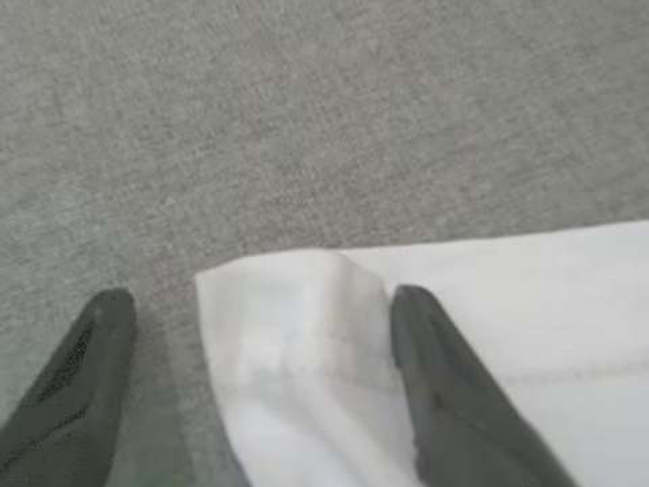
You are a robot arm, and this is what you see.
Can you tell how far the point at (648, 187) is from the camera? (in centimetres) Digits only.
=> 12.3
Figure out whether the point at (231, 146) or the point at (431, 384) is nearer the camera.
=> point at (431, 384)
How far into the scene is the point at (234, 42), counting from the camera? (in centimetres) Digits only.
=> 13.6
Find the distance between the point at (591, 184) and the camera. (in centimetres) Digits only.
=> 12.3
